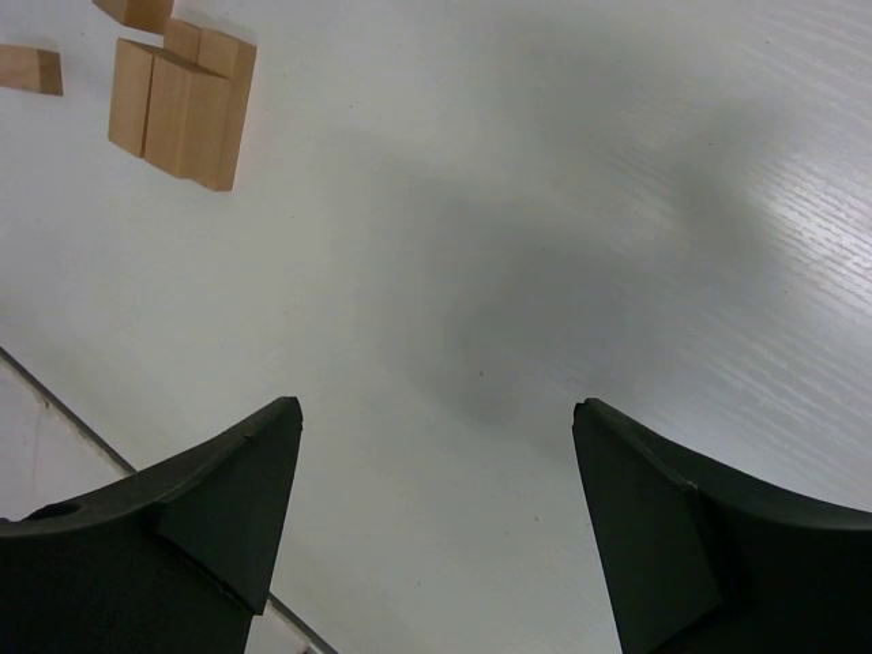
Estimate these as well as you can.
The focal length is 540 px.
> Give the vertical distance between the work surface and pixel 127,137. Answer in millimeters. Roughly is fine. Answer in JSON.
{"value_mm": 37}
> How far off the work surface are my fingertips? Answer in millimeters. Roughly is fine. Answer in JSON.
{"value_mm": 102}
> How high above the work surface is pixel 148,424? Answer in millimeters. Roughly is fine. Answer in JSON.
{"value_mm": 0}
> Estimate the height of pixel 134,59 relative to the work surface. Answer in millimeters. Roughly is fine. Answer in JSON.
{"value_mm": 37}
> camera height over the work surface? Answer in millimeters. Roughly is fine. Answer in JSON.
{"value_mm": 225}
